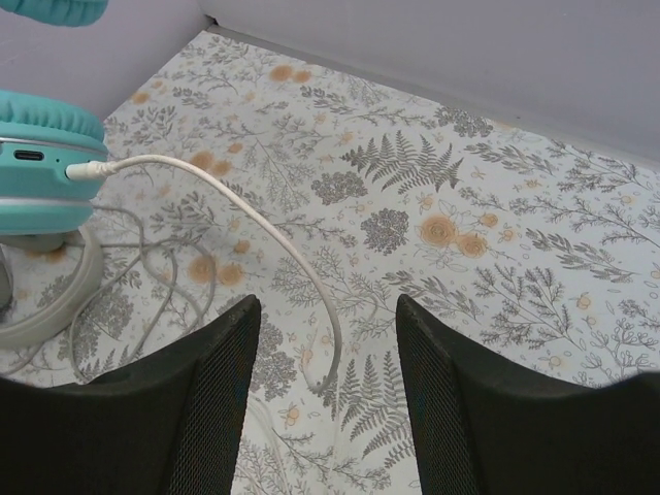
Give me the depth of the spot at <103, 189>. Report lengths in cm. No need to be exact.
62cm
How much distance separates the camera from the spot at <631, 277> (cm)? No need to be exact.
40cm
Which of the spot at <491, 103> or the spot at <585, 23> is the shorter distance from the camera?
the spot at <585, 23>
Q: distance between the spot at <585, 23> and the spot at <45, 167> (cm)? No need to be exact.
49cm
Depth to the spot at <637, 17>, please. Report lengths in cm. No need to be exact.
38cm
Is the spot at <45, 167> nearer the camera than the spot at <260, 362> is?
yes
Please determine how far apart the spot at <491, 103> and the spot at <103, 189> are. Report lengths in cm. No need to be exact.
58cm
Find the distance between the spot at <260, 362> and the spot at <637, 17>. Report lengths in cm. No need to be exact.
50cm
